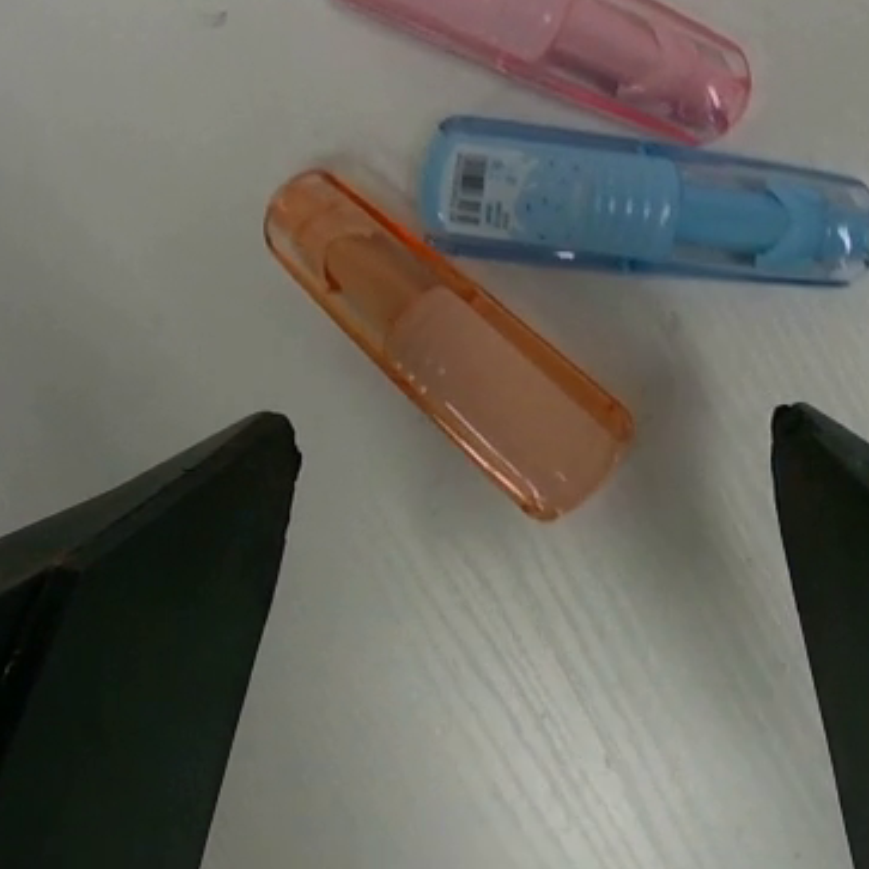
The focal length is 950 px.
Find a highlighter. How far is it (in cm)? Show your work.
Location: (520, 408)
Edges: (289, 182), (600, 484)
Apparent size = √((600 − 289)² + (484 − 182)²) = 434 px
Real size ≈ 8.4 cm
Distance from the camera = focal length × real size / apparent size = 950 × 8.4 / 434 = 18.4 cm
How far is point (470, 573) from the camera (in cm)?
19.1
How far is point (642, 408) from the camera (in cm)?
18.4
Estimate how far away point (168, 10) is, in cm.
19.9
